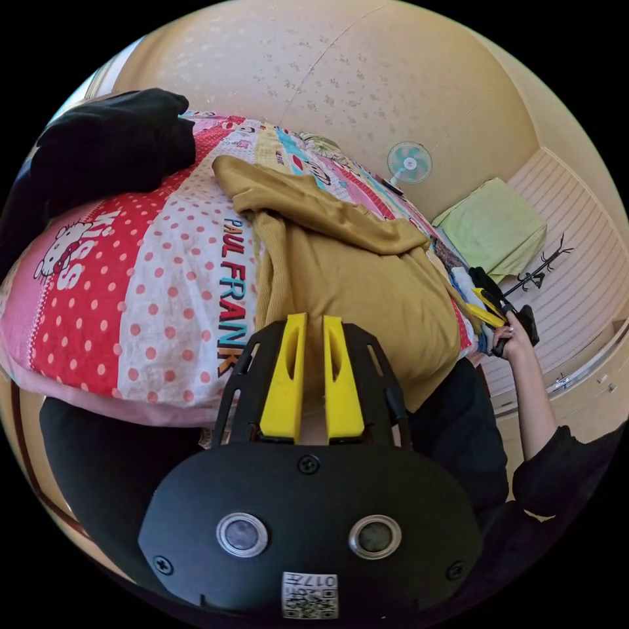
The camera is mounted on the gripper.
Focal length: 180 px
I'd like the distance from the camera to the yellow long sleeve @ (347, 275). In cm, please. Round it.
From the viewpoint of this photo, the yellow long sleeve @ (347, 275) is 25 centimetres away.
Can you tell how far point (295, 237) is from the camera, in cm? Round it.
The camera is separated from point (295, 237) by 23 centimetres.
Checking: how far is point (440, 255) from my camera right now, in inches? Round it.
The z-distance from the camera to point (440, 255) is 30 inches.
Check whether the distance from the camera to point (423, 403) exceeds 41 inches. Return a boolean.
false
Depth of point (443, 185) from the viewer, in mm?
Point (443, 185) appears at a camera distance of 1482 millimetres.
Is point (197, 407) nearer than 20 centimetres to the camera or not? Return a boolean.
true
